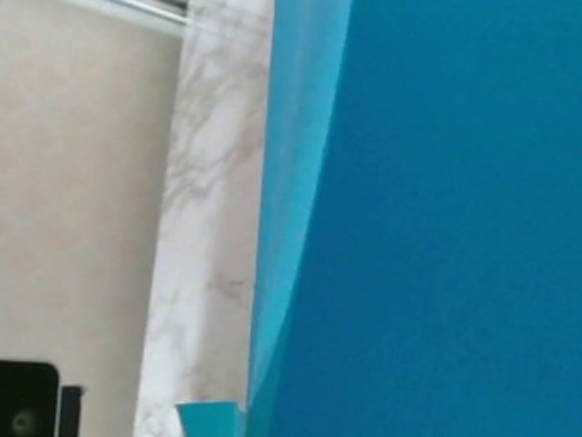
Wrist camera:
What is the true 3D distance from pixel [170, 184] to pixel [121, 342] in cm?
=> About 18.5 cm.
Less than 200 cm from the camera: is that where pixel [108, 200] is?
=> Yes.
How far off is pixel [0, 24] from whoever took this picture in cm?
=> About 68.4 cm.
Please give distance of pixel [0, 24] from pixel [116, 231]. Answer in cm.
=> About 24.2 cm.
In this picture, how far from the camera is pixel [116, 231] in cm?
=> About 71.8 cm.
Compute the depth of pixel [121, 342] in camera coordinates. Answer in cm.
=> About 70.3 cm.
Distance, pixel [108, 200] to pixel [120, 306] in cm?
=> About 11.7 cm.
